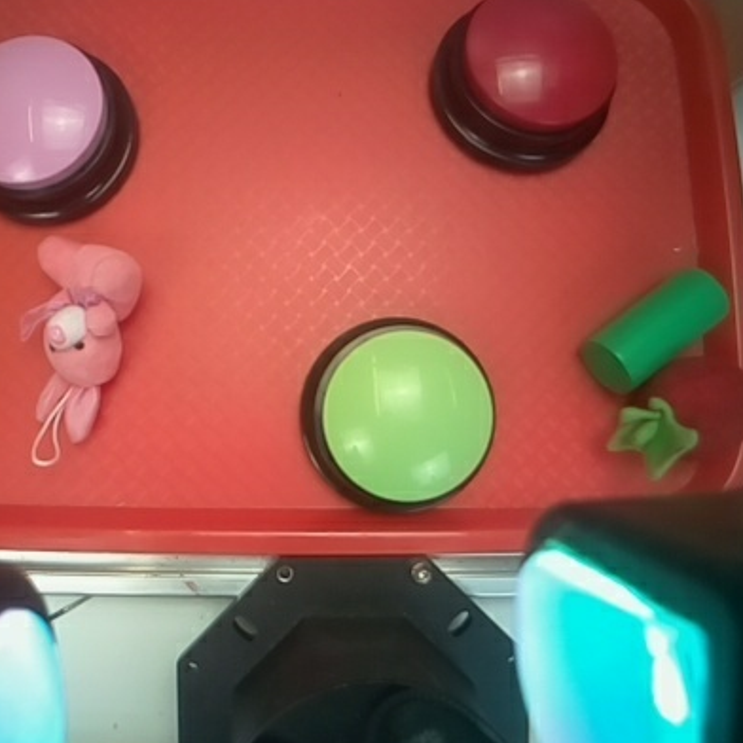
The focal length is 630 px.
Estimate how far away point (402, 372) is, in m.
0.261
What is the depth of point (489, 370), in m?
0.292
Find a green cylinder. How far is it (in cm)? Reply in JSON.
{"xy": [654, 330], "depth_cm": 27.0}
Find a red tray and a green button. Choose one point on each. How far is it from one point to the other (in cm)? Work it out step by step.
Red tray: pixel (292, 181), depth ≈ 29.8 cm
Green button: pixel (398, 412), depth ≈ 25.9 cm
Offset in the image plane ≈ 11.7 cm
Depth offset = 29.8 - 25.9 = 3.9 cm
Straight-line distance = √(offset in the image plane² + depth offset²) = √(11.7² + 3.9²) = 12.3 cm
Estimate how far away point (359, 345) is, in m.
0.262
